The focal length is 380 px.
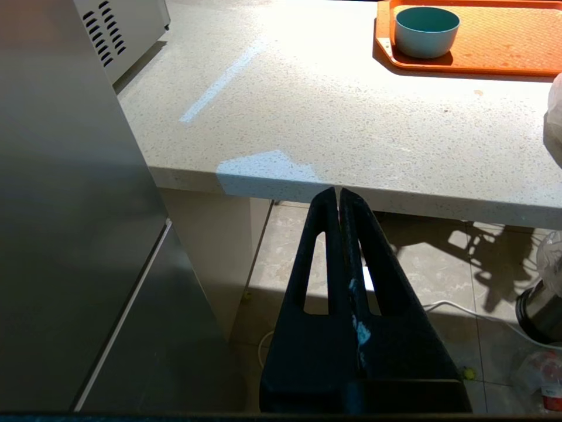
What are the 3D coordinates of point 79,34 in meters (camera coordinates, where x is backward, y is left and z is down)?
(-0.312, 0.158, -0.139)

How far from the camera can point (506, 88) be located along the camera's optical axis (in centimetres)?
49.4

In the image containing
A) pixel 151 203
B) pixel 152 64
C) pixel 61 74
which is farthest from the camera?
pixel 152 64

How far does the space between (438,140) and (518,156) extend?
88 mm

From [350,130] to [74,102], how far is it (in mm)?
295

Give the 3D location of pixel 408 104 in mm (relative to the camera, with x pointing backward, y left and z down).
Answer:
(-494, -167, -139)

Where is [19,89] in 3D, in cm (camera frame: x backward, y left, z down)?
(-26.5, 17.3, -8.0)

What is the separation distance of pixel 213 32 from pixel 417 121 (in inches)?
16.47

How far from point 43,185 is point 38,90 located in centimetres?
6.7

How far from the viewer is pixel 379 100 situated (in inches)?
19.92

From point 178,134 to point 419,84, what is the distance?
33.2cm

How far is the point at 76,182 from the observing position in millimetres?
321

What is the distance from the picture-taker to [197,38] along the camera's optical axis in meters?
0.69

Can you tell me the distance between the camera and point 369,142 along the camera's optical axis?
452mm

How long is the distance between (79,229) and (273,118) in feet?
0.88

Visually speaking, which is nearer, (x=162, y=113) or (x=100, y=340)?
(x=100, y=340)

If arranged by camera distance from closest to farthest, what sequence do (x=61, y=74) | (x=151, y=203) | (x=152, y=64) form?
(x=61, y=74) < (x=151, y=203) < (x=152, y=64)

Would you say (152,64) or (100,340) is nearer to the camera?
(100,340)

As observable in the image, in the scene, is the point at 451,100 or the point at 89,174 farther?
the point at 451,100

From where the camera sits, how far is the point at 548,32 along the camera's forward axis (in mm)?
632

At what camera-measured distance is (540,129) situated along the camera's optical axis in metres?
0.43

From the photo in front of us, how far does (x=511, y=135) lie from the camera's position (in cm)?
43.2

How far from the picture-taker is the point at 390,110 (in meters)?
0.49
